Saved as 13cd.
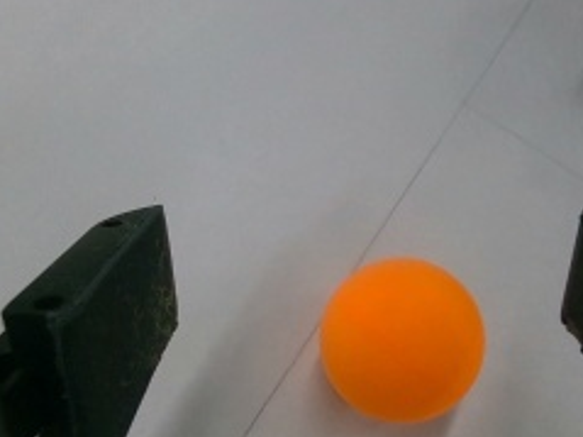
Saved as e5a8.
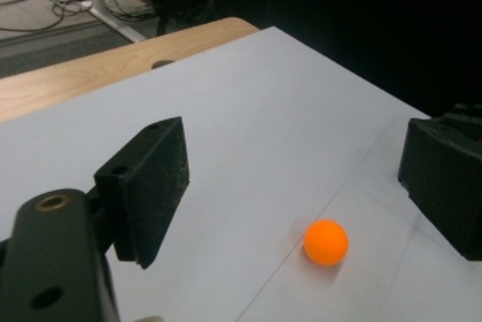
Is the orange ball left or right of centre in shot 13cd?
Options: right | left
right
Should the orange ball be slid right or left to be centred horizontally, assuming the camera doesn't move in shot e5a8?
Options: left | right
left
